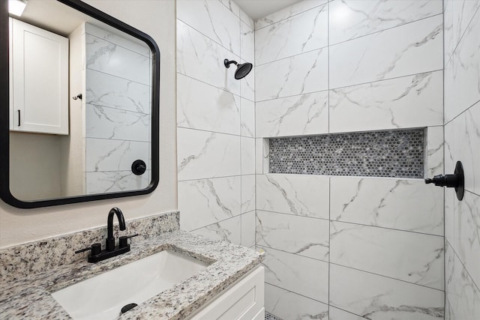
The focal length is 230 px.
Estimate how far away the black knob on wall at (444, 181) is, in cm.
89.0
